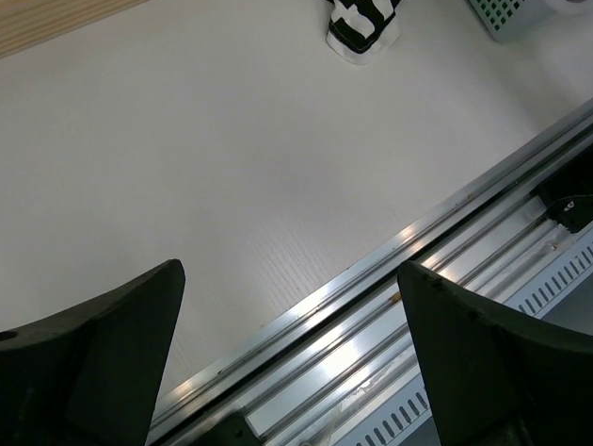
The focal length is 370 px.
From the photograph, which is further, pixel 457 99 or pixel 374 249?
pixel 457 99

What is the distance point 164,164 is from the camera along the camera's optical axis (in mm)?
362

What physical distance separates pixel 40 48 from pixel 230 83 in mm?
187

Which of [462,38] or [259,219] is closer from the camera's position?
[259,219]

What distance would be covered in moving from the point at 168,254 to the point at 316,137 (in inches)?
7.63

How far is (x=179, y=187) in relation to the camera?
0.360m

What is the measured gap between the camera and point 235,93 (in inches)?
15.32

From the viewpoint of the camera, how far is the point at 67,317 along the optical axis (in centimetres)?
8.8

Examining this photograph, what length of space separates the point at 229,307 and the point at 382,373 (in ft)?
0.542

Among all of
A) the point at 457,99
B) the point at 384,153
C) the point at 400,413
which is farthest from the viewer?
the point at 457,99

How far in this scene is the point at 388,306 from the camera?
1.233ft

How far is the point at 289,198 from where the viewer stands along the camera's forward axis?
0.378 meters

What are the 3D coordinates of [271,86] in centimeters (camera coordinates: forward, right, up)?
(39.8, -2.7, 14.8)

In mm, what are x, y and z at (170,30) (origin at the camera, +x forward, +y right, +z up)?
(389, -134, 205)

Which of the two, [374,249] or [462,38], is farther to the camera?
[462,38]

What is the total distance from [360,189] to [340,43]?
17.1cm

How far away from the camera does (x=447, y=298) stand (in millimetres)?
105

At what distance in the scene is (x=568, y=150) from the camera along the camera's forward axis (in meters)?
0.454

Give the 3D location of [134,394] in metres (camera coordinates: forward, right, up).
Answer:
(0.103, -0.046, -0.049)

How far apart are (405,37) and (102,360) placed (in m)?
0.474

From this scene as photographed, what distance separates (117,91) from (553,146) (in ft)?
1.677

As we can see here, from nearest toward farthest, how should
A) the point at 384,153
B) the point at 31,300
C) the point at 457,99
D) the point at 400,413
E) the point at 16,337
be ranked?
the point at 16,337 → the point at 31,300 → the point at 400,413 → the point at 384,153 → the point at 457,99

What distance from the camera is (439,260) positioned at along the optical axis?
1.297ft
